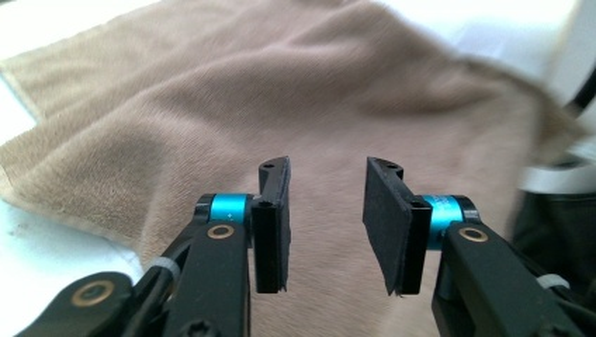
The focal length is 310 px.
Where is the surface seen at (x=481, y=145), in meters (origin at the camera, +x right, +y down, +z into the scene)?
(0.156, -0.019, 0.254)

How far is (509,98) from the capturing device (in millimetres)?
286

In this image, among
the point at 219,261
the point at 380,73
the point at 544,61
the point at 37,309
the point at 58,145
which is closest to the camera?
the point at 219,261

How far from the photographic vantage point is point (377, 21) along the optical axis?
273mm

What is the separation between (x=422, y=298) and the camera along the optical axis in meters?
0.179

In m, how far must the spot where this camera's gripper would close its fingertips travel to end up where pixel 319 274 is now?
0.093

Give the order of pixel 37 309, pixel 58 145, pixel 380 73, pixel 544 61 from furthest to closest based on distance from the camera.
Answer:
pixel 544 61, pixel 380 73, pixel 58 145, pixel 37 309

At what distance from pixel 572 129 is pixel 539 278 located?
29.2 cm

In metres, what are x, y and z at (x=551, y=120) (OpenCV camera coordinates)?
(0.234, -0.044, 0.276)

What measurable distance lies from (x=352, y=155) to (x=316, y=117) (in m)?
0.044

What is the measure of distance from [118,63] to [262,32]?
0.148m

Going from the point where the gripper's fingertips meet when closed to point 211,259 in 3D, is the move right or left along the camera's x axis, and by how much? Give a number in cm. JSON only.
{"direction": "left", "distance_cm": 2.8}

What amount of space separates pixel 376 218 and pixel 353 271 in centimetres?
10.3

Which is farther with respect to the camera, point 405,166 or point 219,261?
point 405,166

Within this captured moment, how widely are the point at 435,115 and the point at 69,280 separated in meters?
0.296

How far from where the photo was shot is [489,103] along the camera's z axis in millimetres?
283

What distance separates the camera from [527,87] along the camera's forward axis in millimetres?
290

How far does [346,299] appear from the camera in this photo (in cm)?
17.6

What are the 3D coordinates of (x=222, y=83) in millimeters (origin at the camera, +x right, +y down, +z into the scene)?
(-58, -66, 238)

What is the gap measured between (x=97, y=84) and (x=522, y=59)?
0.448m

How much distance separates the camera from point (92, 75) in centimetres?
28.2

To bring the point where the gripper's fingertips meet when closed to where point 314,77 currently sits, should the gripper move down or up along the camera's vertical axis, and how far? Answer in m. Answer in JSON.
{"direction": "up", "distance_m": 0.081}

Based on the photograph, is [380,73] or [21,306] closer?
[21,306]

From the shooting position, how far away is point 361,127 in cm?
26.0

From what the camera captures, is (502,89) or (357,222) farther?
(502,89)

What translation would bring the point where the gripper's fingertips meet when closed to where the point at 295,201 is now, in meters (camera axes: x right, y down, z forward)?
(-0.011, 0.017, 0.101)

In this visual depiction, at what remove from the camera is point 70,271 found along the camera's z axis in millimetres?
178
